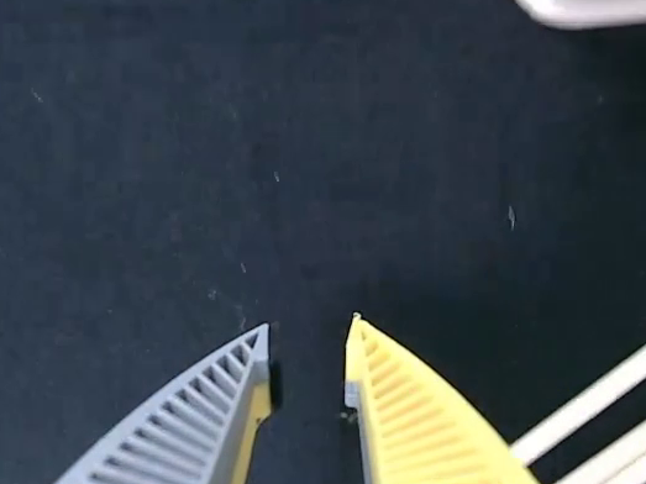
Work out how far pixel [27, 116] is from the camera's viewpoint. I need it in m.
0.168 m
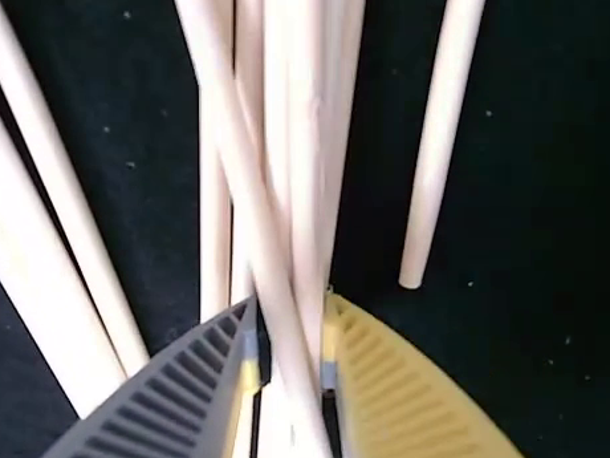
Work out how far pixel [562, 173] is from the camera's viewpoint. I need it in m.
0.111 m
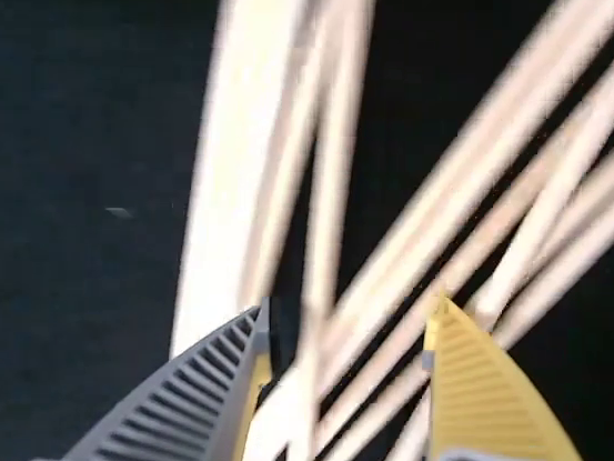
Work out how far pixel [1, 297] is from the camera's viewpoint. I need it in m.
0.135 m
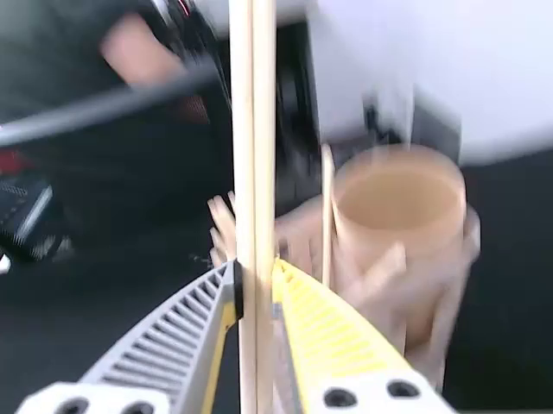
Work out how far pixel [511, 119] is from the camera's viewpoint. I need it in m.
1.098 m
